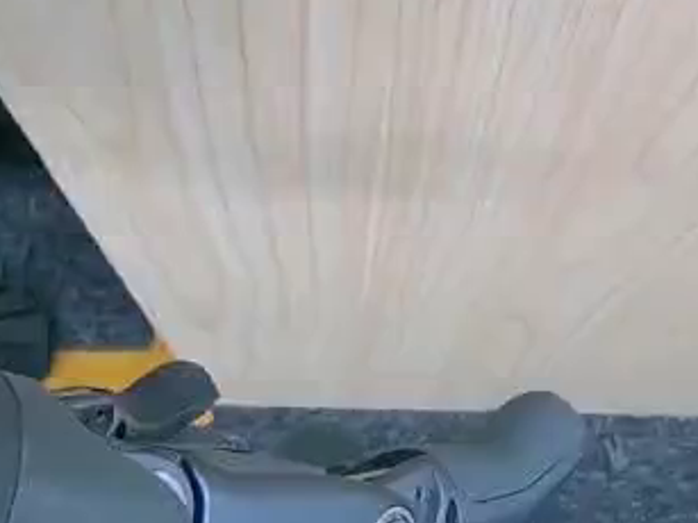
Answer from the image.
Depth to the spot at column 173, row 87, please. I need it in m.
0.241 metres
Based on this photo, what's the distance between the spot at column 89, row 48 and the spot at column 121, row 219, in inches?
4.7 inches
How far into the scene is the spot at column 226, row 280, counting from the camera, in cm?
40.3 centimetres
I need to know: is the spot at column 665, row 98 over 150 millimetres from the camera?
yes
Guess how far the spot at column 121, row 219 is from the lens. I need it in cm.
33.6 centimetres
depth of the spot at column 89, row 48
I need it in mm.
223 millimetres
